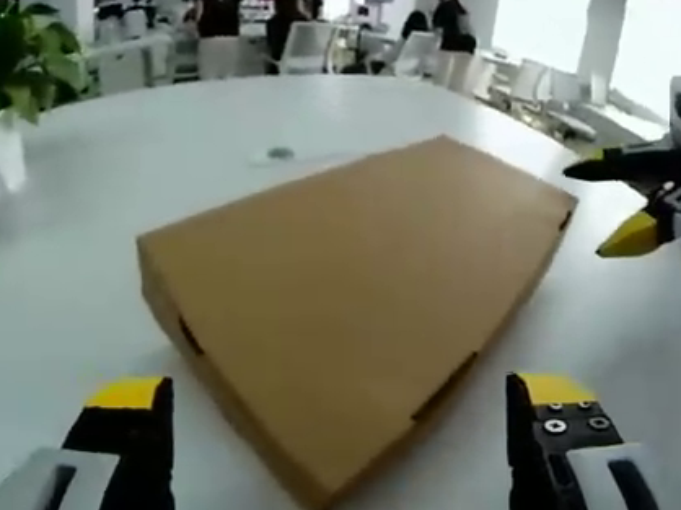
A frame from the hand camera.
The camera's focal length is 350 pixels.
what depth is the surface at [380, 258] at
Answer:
17 centimetres
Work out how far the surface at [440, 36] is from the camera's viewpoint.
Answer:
277 centimetres
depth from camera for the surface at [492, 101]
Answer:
387 centimetres
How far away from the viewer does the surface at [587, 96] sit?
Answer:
284 centimetres
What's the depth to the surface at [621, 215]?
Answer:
44 centimetres
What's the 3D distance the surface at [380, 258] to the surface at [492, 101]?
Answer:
463 centimetres
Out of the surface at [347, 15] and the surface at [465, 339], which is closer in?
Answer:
The surface at [465, 339]
